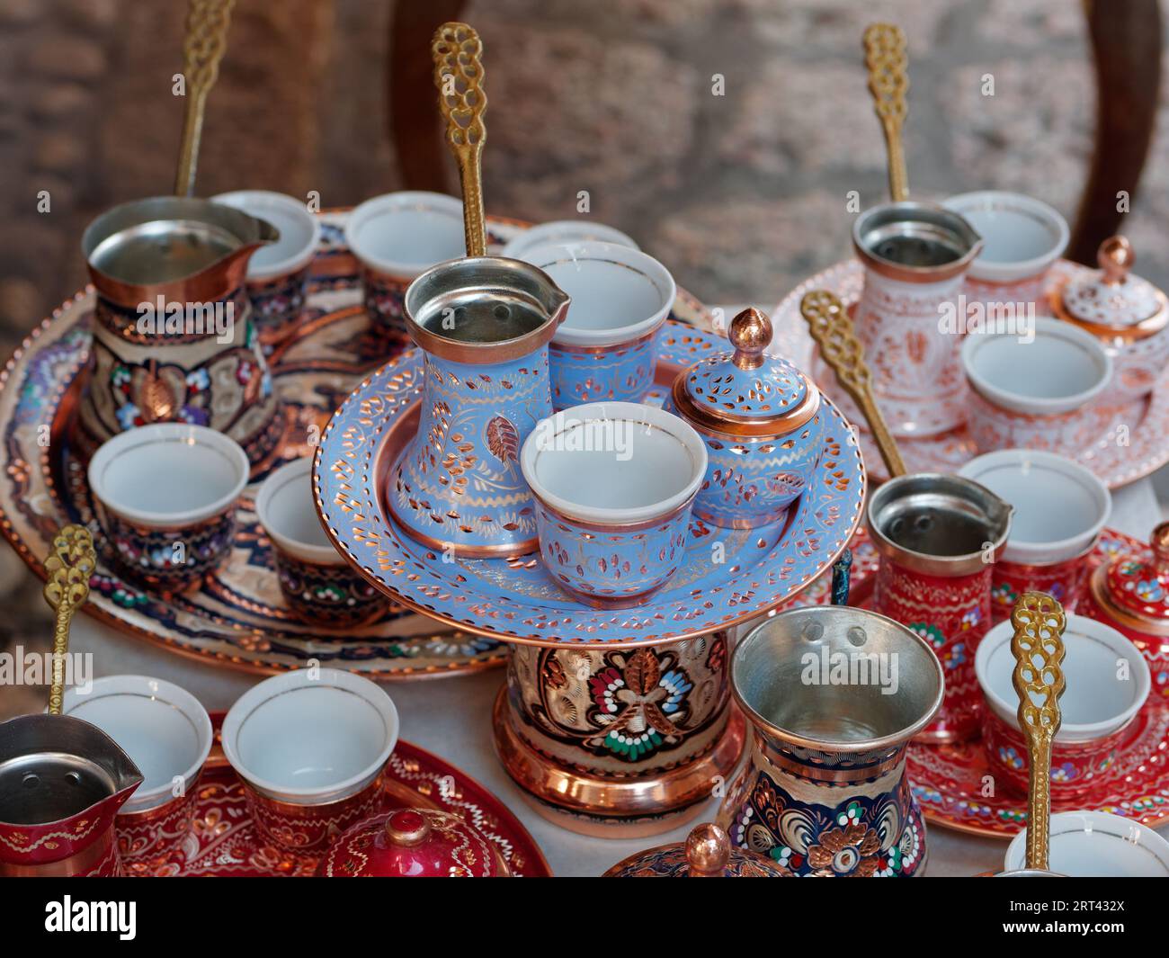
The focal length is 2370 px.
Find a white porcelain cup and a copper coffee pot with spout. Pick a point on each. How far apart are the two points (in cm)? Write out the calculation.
White porcelain cup: pixel (614, 498), depth ≈ 87.4 cm
Copper coffee pot with spout: pixel (475, 355), depth ≈ 83.7 cm
Gap across the image ≈ 7.1 cm
Depth gap = 87.4 - 83.7 = 3.7 cm
Straight-line distance = √(gap across the image² + depth gap²) = √(7.1² + 3.7²) = 8.0 cm
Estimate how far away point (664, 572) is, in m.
0.844
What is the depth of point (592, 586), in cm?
83.8
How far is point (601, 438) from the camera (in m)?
0.861
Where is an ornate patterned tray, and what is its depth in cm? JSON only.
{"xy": [524, 580], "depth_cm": 86.4}
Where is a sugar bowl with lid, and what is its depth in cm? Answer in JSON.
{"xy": [751, 427], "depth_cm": 86.6}
